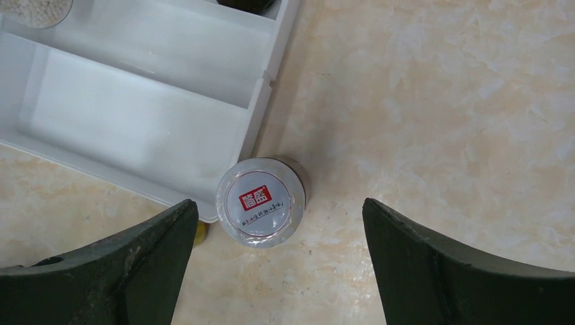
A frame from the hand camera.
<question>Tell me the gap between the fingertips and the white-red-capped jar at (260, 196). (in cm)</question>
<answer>Around 4.9 centimetres to the white-red-capped jar at (260, 196).</answer>
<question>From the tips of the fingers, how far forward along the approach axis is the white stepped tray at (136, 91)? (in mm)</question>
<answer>Looks like 176 millimetres.</answer>
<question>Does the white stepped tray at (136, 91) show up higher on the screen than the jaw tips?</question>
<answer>Yes.</answer>
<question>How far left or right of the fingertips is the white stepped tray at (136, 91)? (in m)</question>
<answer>I'd say 0.154 metres to the left.</answer>
